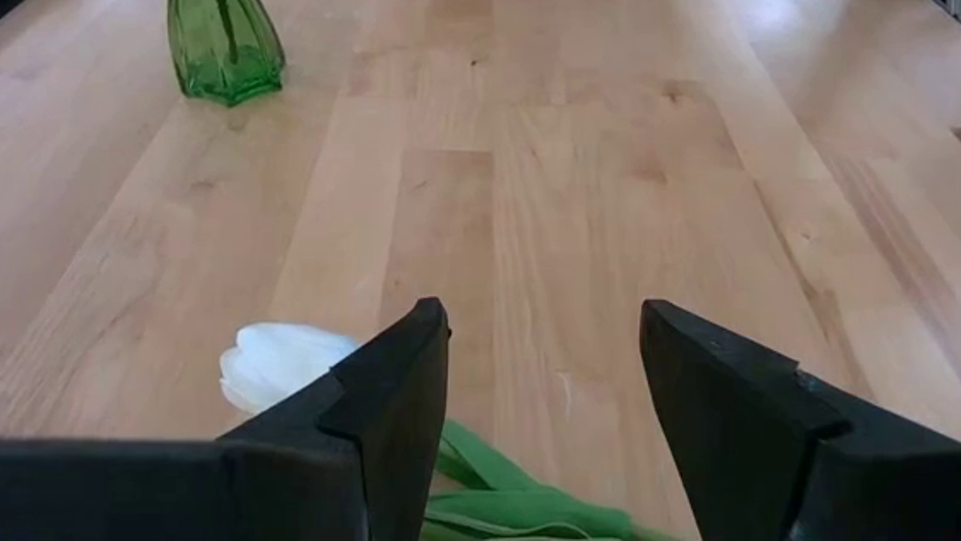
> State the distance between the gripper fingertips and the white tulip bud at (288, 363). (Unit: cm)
9 cm from the fingertips.
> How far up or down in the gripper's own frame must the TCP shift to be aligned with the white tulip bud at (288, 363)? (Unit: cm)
You'd move 3 cm down.
